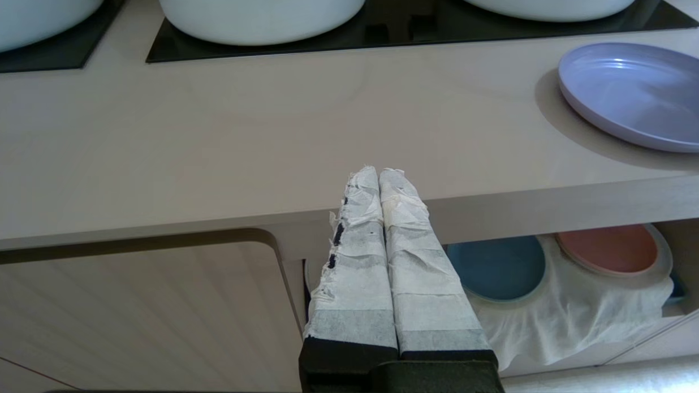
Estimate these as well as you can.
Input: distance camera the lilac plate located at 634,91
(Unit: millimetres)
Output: 460 mm
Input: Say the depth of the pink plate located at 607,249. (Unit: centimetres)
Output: 79.5 cm
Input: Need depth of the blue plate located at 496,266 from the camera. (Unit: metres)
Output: 0.781 m
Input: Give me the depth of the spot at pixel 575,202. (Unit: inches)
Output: 15.1 in
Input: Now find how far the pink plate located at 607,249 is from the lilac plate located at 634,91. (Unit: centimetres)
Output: 46.2 cm
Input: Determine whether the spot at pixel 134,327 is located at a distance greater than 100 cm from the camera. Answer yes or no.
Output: No
